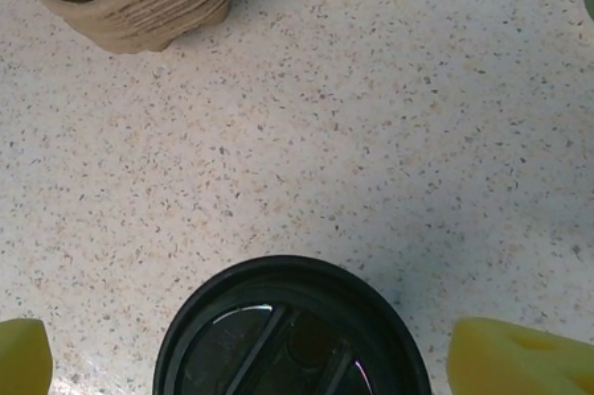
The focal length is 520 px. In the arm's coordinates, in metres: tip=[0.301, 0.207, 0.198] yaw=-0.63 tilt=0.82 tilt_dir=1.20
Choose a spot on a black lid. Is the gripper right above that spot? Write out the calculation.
Black lid: pixel (291, 371)
Going straight down, the gripper lands at: (306, 337)
Error right in the image ≈ -0.005 m
Error up in the image ≈ -0.010 m
Image right, in the arm's axes = (cos(yaw), sin(yaw)) = (cos(-0.63), sin(-0.63)) = (0.808, -0.589)
Image up, in the arm's axes = (-sin(yaw), cos(yaw)) = (0.589, 0.808)
Move = error right * image right + error up * image up = -0.005 * (0.808, -0.589) + (-0.010) * (0.589, 0.808) = (-0.010, -0.005) m
New position = tip + move = (0.301, 0.207) + (-0.010, -0.005) = (0.291, 0.202) m
Distance to move = sqrt((-0.010)^2 + (-0.005)^2) = 0.011 m
Lined up (within 0.02 m)? 0.011 < 0.02, so yes
